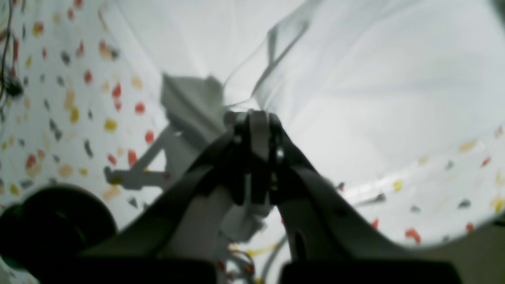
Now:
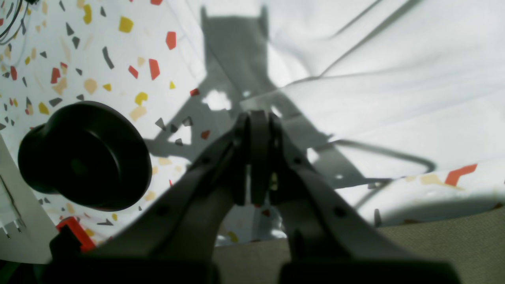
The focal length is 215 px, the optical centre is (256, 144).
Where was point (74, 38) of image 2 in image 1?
[57, 133]
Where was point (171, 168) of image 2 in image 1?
hidden
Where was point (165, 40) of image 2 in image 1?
[143, 136]
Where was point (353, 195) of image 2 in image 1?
hidden
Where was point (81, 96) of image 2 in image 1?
[54, 179]
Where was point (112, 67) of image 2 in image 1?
[91, 155]
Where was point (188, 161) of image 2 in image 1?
hidden
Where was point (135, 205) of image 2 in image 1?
hidden
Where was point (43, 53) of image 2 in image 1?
[21, 141]
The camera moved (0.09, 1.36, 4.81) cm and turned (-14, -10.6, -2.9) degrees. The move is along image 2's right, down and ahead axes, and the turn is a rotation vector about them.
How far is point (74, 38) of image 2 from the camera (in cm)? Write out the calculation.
In image 1: (57, 133)
Lens distortion: small
With the camera's turn undone = (57, 133) rotated by (14, 10.6, 2.9) degrees = (116, 75)
Shift in x = 116 − 74 = 42 px
Pixels from centre = 116 − 256 = -140 px
Depth = (focal length × move right − pixels from centre × move ahead) / shift = (215 × 0.09 − (-140) × 4.81) / 42 = (19.35 − (-673.4)) / 42 = 692.75 / 42 = 16.5 cm
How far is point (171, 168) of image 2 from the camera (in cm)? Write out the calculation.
In image 1: hidden, so can't triangulate
Depth ≈ 18.2 cm
